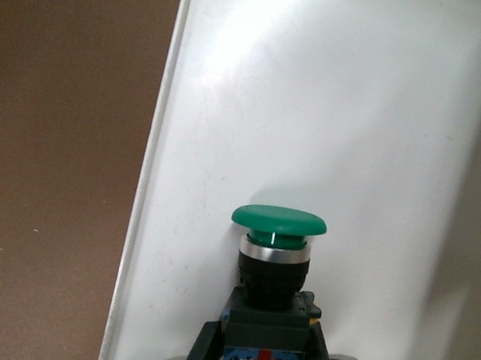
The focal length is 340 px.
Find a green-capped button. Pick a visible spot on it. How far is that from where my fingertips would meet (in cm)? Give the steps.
Where the fingertips would meet: at (261, 339), depth ≈ 16.4 cm
Green-capped button: at (283, 228), depth ≈ 12.9 cm
Forward = object depth - fingertip depth = 12.9 - 16.4 = -3.5 cm
Right of the fingertips ≈ 1.1 cm
Down from the fingertips ≈ -5.4 cm
Distance = √(forward² + right² + down²) = √((-3.5)² + 1.1² + (-5.4)²) = 6.5 cm
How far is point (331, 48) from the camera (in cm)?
15.2
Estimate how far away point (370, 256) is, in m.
0.167
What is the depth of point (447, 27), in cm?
15.8
